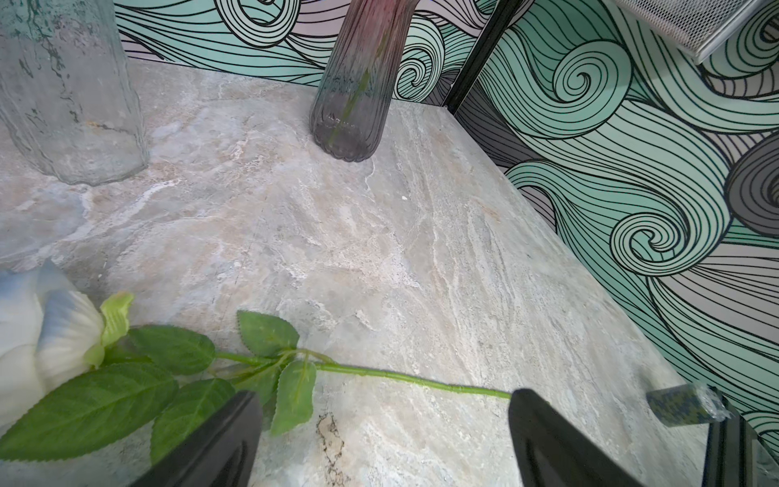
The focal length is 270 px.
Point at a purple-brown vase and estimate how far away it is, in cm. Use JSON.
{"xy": [354, 92], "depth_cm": 33.4}
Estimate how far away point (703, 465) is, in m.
0.339
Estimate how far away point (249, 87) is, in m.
0.394
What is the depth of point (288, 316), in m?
0.234
